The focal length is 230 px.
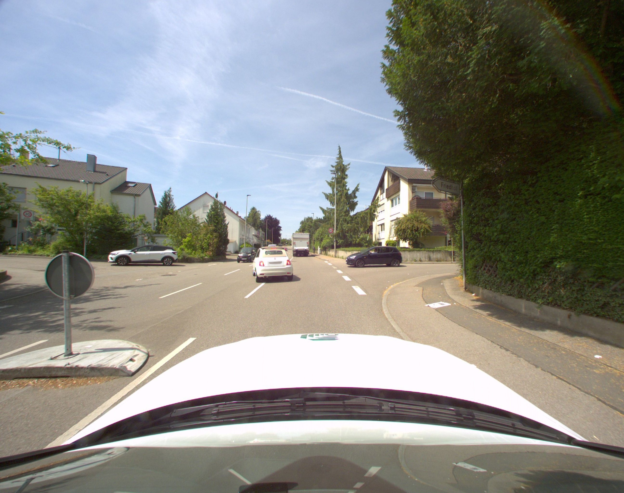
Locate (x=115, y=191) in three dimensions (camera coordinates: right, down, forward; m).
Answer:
(-22.98, -6.10, 26.69)

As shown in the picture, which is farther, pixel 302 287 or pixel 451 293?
pixel 302 287

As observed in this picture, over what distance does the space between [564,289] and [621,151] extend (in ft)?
6.50

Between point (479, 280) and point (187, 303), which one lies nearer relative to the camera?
point (479, 280)

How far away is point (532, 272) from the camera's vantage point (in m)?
4.16

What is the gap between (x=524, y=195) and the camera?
13.9ft

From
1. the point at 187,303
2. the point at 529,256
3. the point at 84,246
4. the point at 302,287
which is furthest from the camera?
the point at 84,246

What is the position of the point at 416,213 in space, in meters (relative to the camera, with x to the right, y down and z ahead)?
(9.31, -2.87, 21.74)

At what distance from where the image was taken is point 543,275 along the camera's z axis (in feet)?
13.1

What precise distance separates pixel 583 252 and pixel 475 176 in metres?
4.25

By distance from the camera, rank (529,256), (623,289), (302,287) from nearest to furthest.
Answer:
(623,289)
(529,256)
(302,287)

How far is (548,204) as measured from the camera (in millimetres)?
3734

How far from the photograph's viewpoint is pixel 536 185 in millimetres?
3974

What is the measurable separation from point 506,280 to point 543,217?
1513 mm

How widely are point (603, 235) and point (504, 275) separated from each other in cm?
194

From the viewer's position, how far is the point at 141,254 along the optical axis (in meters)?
16.9

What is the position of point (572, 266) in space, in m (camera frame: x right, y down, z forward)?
(3.85, 0.31, 3.51)

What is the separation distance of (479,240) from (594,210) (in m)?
2.97

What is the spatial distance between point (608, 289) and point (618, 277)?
0.67 feet

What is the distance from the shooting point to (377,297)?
22.2 feet

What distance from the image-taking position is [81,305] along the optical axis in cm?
635

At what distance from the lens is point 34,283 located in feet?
30.2

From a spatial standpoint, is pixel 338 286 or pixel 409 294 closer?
pixel 409 294
